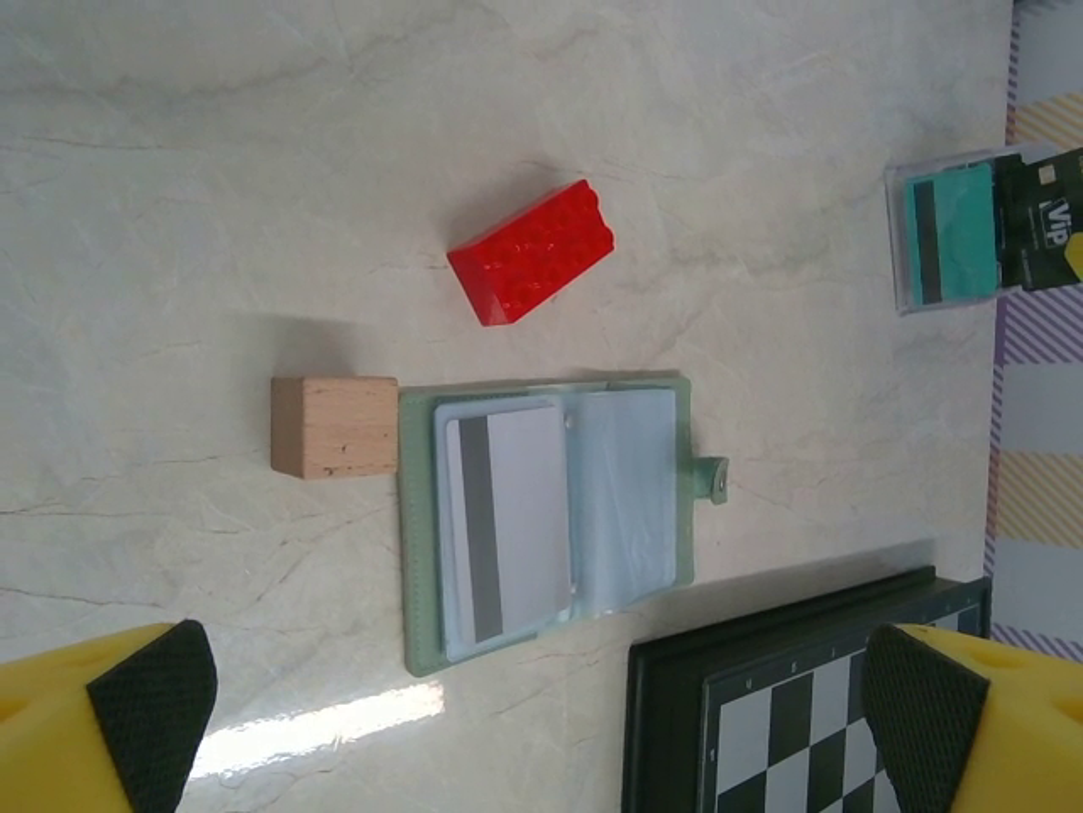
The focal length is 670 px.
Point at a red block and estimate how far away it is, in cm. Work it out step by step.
Pixel: (530, 249)
Edges: (515, 217), (558, 292)
Apparent size = √((558 − 515)² + (292 − 217)²) = 86 px
Actual size ≈ 3.2 cm
Depth = focal length × actual size / apparent size = 670 × 3.2 / 86 = 24.9 cm
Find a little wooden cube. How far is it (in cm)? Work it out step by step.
Pixel: (334, 427)
Edges: (271, 427), (396, 427)
Apparent size = 396 − 271 = 125 px
Actual size ≈ 3.9 cm
Depth = focal length × actual size / apparent size = 670 × 3.9 / 125 = 20.9 cm
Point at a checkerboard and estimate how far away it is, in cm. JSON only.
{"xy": [796, 695], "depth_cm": 33.6}
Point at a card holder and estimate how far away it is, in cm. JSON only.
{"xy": [542, 517], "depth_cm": 27.0}
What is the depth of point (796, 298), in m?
0.399
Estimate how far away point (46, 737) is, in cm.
6.3
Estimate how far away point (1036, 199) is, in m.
0.446
